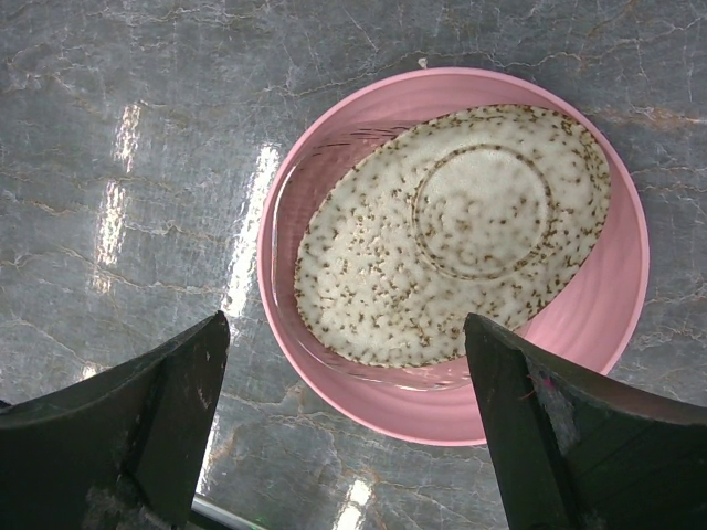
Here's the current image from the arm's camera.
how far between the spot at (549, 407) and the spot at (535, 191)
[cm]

14.0 centimeters

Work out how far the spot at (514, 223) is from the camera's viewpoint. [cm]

20.9 centimeters

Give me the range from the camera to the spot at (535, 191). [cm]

20.3 centimeters

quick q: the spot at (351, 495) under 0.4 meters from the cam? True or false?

true

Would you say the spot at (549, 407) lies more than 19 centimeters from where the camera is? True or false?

false

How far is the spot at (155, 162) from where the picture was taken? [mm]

280 millimeters

